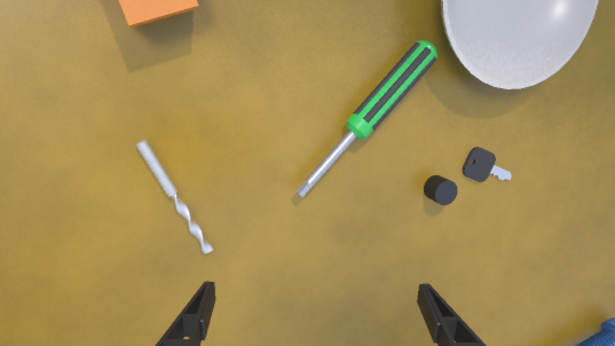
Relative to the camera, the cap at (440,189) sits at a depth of 0.308m.
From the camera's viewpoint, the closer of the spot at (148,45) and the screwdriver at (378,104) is the spot at (148,45).
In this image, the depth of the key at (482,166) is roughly 0.330m.
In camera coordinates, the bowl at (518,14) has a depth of 0.303m.
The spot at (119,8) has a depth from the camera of 0.225m.
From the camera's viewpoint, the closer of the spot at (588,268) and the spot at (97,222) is the spot at (97,222).
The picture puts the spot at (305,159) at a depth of 0.284m.
